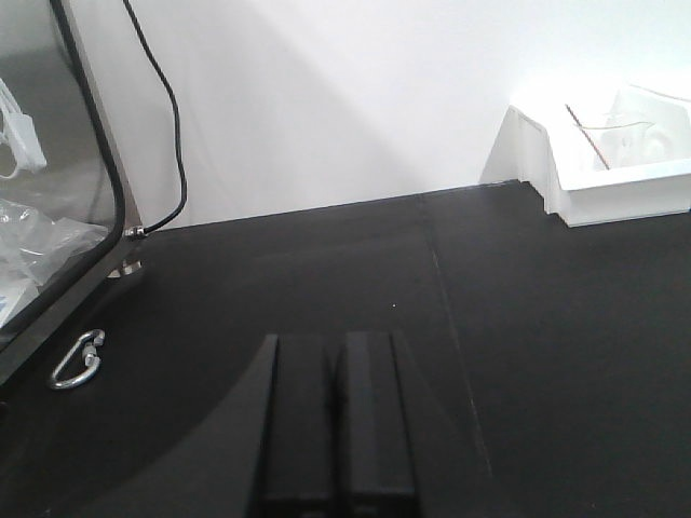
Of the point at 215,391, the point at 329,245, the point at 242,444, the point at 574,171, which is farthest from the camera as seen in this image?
the point at 329,245

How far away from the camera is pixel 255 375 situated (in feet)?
0.315

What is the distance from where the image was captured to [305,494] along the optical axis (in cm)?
7.1

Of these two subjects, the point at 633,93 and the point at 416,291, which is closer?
the point at 416,291

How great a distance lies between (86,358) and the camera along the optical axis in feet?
1.675

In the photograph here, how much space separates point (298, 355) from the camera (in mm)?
103

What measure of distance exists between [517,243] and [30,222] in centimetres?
55.3

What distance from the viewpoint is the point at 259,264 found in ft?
2.198

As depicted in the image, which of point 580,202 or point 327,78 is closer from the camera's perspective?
point 580,202

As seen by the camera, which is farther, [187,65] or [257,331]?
[187,65]

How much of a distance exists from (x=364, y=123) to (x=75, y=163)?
15.42 inches

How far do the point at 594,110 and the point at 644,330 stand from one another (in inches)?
17.45

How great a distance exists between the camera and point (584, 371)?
382mm

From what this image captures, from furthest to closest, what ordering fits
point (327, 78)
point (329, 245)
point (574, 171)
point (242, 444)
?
point (327, 78) > point (329, 245) > point (574, 171) > point (242, 444)

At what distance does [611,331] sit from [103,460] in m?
0.394

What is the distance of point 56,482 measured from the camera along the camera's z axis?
376mm

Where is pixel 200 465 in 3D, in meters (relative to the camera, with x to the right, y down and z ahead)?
(-0.018, 0.031, 0.071)

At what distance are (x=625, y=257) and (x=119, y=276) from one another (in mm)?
598

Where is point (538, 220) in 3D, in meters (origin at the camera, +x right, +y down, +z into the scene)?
(0.243, -0.018, 0.636)

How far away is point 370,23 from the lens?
73.8 cm

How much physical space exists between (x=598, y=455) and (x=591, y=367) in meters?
0.084

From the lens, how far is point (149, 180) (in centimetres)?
84.2

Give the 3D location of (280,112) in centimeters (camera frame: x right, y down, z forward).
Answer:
(-7.9, -18.3, 79.1)
